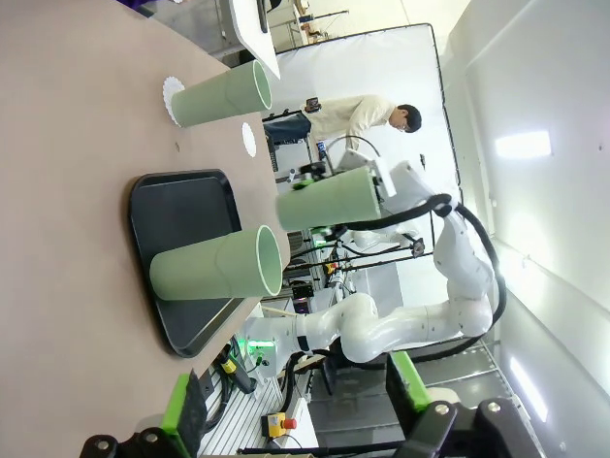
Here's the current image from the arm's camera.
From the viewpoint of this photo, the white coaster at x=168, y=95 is 53.5 cm away.
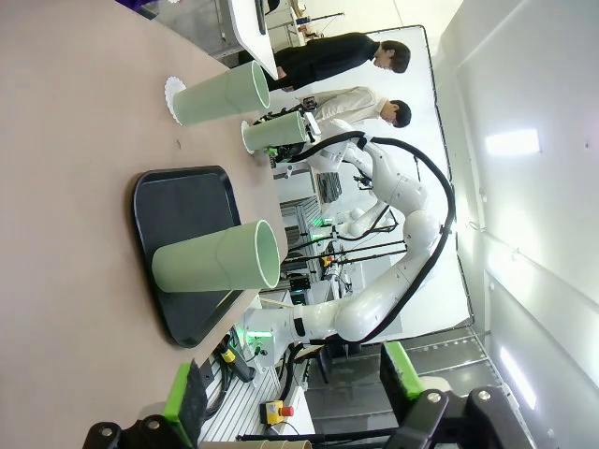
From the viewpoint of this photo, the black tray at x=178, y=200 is 52.0 cm away.
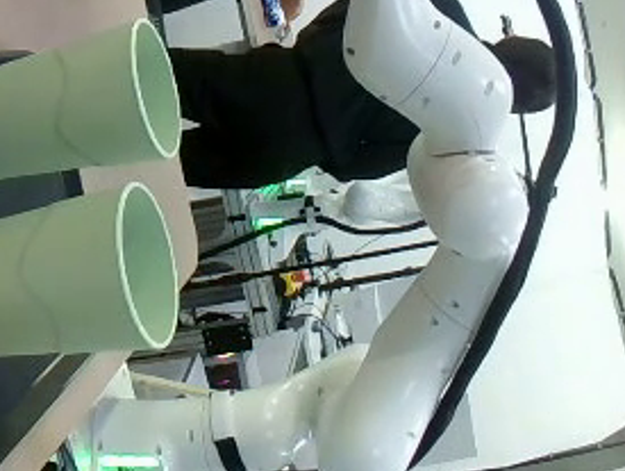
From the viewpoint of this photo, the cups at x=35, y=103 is 44.2 cm away.
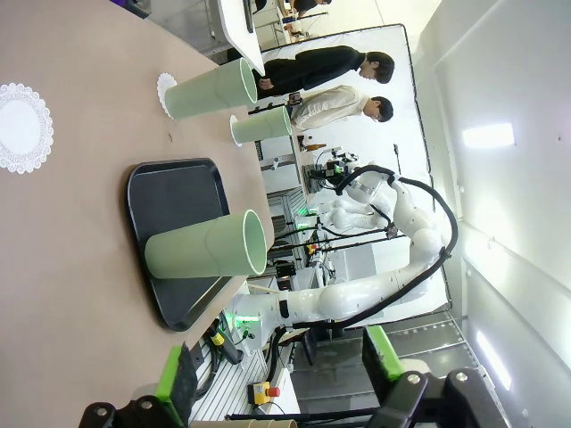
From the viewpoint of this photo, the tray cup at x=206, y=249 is 39.3 cm away.
